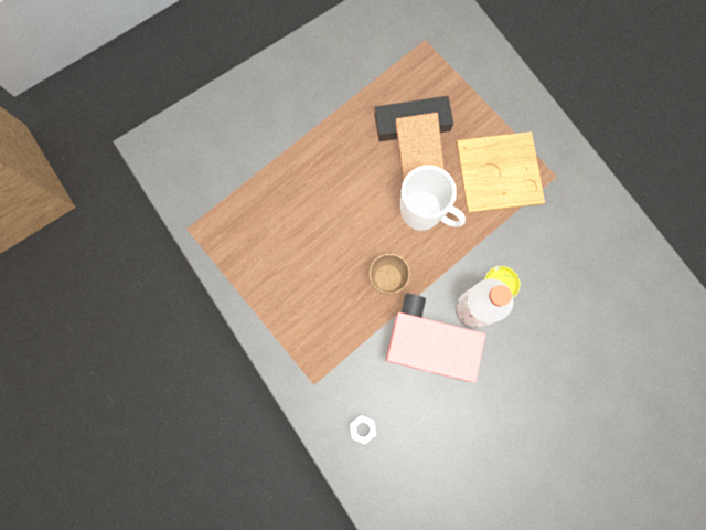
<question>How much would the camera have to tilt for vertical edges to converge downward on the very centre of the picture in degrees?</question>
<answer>11°</answer>
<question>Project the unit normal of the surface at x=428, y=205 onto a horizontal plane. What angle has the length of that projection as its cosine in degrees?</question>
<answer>90°</answer>
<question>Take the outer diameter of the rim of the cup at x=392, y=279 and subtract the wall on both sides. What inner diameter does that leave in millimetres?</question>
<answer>64 millimeters</answer>
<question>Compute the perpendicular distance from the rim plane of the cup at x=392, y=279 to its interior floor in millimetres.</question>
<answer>48 millimeters</answer>
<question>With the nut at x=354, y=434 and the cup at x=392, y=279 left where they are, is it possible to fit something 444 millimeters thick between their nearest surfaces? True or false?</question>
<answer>false</answer>
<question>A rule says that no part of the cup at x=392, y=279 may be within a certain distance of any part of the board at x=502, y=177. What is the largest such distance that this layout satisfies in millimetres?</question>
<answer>155 millimeters</answer>
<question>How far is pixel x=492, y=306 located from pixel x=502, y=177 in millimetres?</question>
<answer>302 millimeters</answer>
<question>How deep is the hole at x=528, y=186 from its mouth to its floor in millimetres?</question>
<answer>6 millimeters</answer>
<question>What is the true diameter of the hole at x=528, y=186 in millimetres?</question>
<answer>30 millimeters</answer>
